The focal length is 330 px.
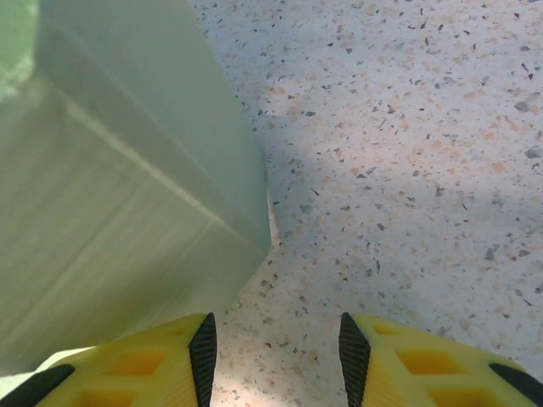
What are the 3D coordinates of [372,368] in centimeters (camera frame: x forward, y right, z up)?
(6.6, 2.0, -3.3)

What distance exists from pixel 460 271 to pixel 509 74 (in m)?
0.073

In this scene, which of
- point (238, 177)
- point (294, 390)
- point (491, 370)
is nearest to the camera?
point (491, 370)

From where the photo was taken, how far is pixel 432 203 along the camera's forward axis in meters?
0.114

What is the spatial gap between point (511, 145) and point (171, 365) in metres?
0.123

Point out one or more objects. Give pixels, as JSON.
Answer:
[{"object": "green box wall", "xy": [126, 195]}]

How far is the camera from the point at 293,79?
0.139 metres

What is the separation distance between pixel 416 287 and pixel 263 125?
3.33 inches

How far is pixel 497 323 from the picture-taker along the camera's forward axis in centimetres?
10.1

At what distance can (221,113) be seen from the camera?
8.8 centimetres

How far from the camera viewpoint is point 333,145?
0.128 metres

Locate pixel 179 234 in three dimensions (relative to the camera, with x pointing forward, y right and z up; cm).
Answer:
(6.9, -1.9, -0.6)

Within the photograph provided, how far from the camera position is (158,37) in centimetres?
6.0

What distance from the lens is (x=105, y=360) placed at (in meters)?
0.065

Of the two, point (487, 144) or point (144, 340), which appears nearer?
point (144, 340)

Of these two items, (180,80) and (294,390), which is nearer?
(180,80)

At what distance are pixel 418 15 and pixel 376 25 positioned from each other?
0.016m

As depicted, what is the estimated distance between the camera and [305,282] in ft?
0.391
